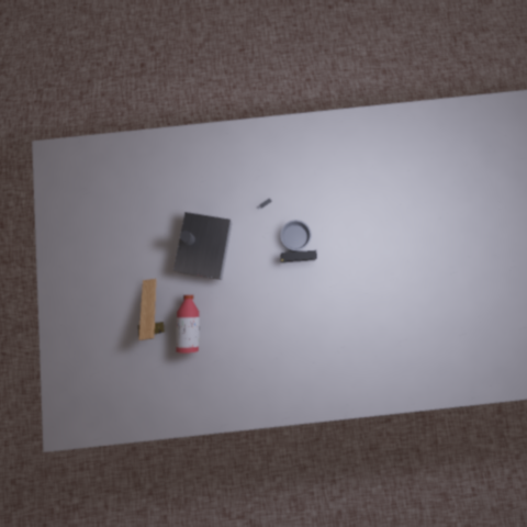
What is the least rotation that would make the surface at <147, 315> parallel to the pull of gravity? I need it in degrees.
66
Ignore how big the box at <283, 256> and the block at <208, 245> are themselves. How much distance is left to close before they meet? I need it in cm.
16.5
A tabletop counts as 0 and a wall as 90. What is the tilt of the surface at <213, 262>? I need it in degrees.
0
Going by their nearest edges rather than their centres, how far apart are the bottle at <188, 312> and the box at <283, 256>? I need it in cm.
28.2
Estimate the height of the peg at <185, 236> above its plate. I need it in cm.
5.8
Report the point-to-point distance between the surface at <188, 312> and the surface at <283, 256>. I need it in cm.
32.4
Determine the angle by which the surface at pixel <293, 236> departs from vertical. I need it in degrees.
90
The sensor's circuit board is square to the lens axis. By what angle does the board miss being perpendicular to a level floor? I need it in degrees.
84
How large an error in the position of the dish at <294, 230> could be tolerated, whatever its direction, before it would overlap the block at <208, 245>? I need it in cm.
15.5
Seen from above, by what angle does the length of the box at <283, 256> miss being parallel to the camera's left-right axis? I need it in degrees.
4
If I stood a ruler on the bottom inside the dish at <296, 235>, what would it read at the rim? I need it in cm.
2.7
